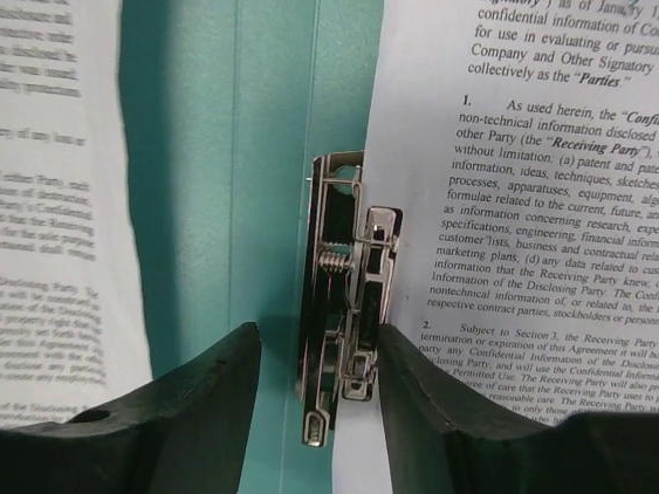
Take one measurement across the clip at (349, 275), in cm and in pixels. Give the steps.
Actual size ≈ 8.1 cm
Endpoints: (341, 397), (359, 151)
Size in pixels = √((359 − 341)² + (397 − 151)²) = 247 px
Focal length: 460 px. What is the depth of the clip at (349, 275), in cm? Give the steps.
Distance from the camera = focal length × actual size / size in pixels = 460 × 8.1 / 247 = 15.1 cm
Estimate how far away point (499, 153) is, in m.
0.133
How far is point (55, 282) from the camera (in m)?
0.146
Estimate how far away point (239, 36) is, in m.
0.122
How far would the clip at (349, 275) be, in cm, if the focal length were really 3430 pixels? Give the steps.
Distance from the camera = focal length × actual size / size in pixels = 3430 × 8.1 / 247 = 112.5 cm
